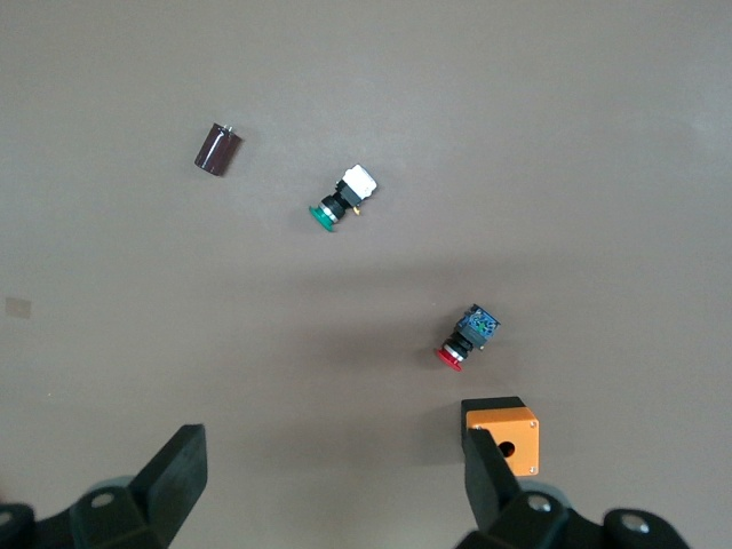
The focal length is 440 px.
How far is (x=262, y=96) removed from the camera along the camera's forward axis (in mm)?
499

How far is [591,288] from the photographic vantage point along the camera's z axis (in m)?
0.543

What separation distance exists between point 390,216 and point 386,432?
27.9 centimetres

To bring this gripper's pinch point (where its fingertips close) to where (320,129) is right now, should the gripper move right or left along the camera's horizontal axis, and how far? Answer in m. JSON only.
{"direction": "left", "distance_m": 0.044}

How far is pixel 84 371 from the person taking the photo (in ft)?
1.820

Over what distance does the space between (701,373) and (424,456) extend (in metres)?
0.373

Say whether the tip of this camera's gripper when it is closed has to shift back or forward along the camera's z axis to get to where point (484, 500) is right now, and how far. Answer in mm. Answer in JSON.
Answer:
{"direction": "back", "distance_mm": 40}

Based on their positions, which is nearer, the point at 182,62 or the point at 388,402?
the point at 182,62

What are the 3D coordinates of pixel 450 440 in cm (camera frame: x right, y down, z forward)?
(10.6, 21.5, 57.7)

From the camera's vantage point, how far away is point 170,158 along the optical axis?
51.0 cm

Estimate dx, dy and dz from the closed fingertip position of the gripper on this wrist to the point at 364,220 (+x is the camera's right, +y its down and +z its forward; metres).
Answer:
(0.005, -0.126, 0.361)

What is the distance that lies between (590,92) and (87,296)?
0.644 meters

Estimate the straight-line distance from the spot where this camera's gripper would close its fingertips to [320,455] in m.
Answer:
0.454

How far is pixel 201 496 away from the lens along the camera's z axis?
0.588 meters

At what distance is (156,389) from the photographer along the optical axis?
0.560 metres

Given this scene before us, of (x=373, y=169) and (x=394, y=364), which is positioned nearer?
(x=373, y=169)

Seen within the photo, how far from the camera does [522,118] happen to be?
0.506m

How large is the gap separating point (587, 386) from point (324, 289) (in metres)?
0.359

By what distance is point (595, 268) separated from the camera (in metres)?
0.538

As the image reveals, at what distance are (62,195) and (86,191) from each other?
29 millimetres

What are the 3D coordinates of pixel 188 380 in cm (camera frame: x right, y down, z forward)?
(-22.9, 13.2, 55.8)

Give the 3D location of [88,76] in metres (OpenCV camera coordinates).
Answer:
(-0.316, -0.226, 0.493)

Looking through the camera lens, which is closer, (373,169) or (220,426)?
(373,169)

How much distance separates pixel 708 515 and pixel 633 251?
0.390 m

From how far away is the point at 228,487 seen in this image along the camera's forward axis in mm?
586
